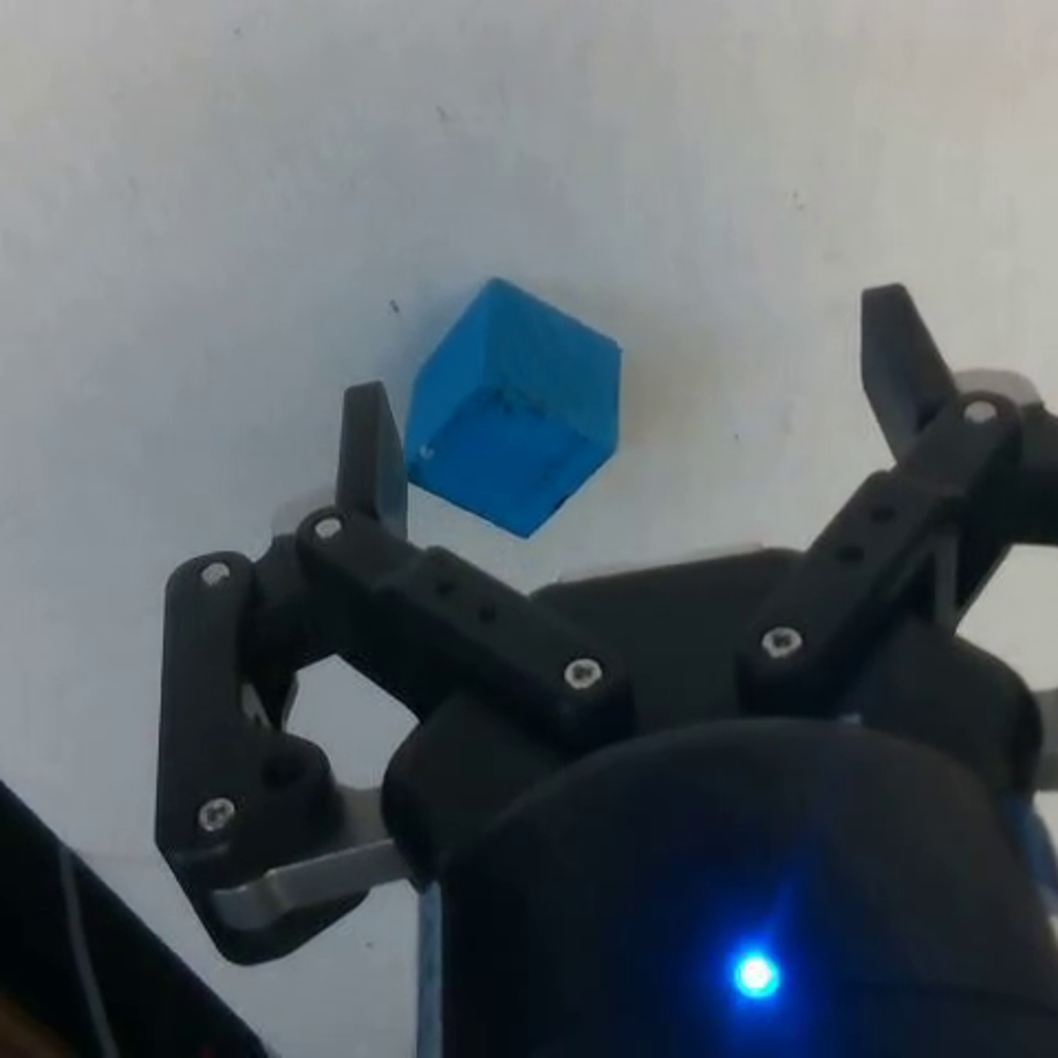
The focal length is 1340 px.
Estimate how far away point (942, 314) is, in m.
0.414
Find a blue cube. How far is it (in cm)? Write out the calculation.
Pixel: (514, 406)
Opposite edges: (465, 508), (568, 315)
Size in pixels = √((568 - 465)² + (508 - 315)²) = 219 px
Real size ≈ 6.9 cm
Distance from the camera = focal length × real size / size in pixels = 1340 × 6.9 / 219 = 42.2 cm
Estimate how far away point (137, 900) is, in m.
0.751
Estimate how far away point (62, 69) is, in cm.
37.8
